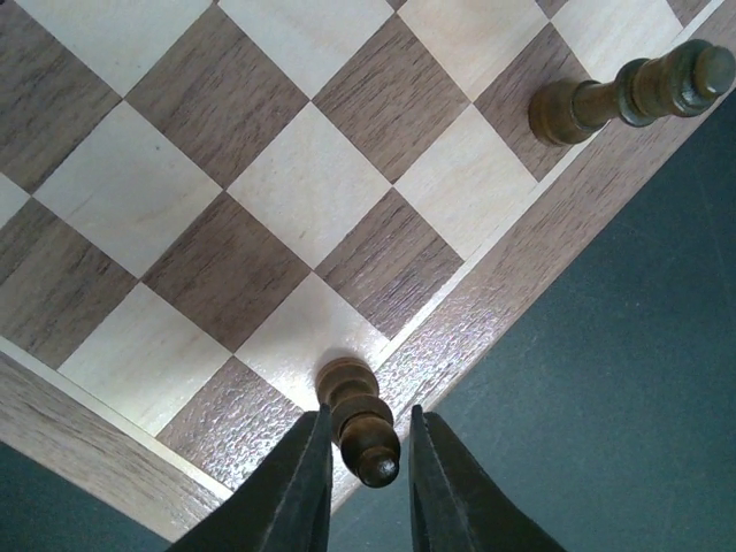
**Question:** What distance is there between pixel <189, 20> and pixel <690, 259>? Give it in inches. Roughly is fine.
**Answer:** 7 inches.

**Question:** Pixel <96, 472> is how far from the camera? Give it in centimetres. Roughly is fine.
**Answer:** 12 centimetres.

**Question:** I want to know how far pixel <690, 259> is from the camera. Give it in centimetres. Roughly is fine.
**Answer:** 17 centimetres.

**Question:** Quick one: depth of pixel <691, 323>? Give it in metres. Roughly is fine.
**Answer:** 0.18 metres.

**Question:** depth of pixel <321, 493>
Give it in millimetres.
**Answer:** 81 millimetres.

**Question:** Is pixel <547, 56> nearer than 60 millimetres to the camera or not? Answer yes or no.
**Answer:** No.

